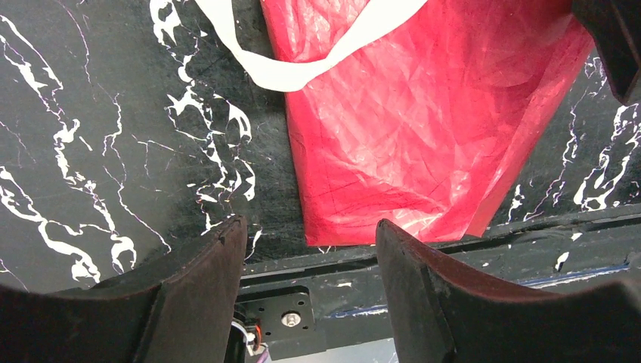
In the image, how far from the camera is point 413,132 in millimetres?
202

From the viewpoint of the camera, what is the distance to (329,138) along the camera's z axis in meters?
0.199

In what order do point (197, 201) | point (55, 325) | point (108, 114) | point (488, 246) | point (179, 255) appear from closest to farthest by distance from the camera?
point (55, 325) < point (179, 255) < point (108, 114) < point (197, 201) < point (488, 246)

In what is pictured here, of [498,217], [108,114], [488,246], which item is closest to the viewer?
[108,114]

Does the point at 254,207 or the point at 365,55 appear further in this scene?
the point at 254,207

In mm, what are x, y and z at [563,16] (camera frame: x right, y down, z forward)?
(139, -94, 180)

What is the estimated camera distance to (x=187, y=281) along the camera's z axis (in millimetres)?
82

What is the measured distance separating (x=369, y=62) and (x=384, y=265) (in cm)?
11.6

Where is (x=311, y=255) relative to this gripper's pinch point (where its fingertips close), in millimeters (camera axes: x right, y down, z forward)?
(0, 48, 154)

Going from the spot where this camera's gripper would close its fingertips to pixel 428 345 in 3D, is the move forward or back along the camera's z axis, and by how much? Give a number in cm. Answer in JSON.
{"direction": "back", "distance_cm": 6.9}

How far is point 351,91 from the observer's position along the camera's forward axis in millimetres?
190

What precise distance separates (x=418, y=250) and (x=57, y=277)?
31.7 cm

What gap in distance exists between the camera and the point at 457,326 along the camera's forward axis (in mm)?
64

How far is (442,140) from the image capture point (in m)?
0.204

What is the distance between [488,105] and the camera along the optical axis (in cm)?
19.6

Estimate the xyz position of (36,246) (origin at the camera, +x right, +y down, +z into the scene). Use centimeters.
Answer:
(-22.4, 5.0, 26.0)

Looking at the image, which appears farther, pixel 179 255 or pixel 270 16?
pixel 270 16

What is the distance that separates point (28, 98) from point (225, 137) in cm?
12.3

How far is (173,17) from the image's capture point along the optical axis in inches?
7.50

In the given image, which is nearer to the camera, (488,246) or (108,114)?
(108,114)

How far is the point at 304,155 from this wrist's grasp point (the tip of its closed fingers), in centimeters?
6.8

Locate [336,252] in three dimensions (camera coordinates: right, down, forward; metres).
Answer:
(0.021, 0.064, 0.305)

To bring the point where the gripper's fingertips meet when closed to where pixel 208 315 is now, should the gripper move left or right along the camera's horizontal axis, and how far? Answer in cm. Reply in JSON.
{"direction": "left", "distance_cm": 3.0}

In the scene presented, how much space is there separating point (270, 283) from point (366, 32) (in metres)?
0.242

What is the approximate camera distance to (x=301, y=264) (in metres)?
0.309

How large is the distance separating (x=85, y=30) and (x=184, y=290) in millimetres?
188

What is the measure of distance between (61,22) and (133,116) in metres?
0.062
